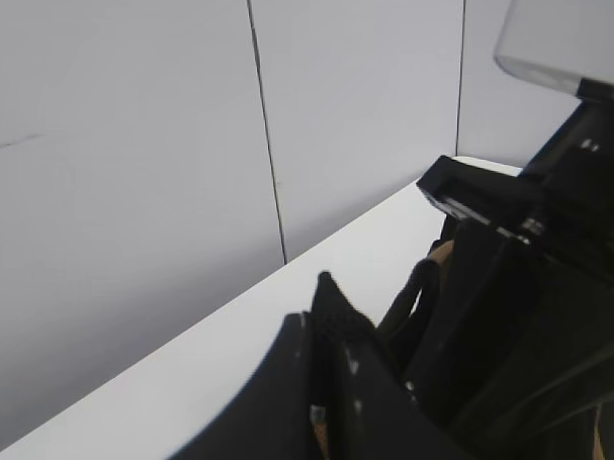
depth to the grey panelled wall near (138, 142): 48.7 cm.
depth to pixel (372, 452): 6.7 cm.
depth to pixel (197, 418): 44.3 cm.
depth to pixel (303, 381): 8.7 cm.
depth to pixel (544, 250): 14.5 cm.
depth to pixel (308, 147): 64.0 cm.
